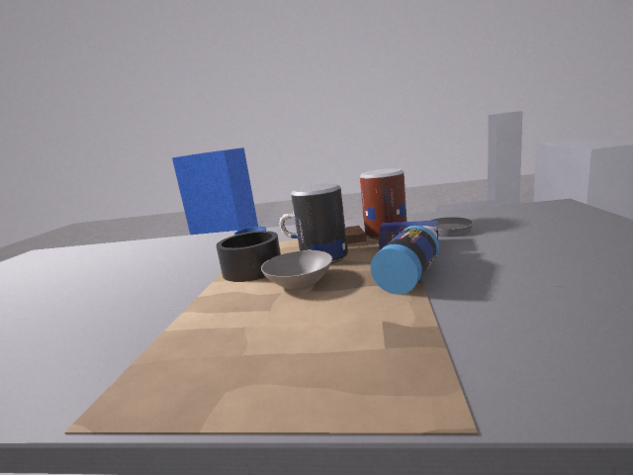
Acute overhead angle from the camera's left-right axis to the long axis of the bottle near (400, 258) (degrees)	58
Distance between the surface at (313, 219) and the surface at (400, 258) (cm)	15.6
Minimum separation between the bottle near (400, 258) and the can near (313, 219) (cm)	8.2
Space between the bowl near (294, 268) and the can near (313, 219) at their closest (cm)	1.2
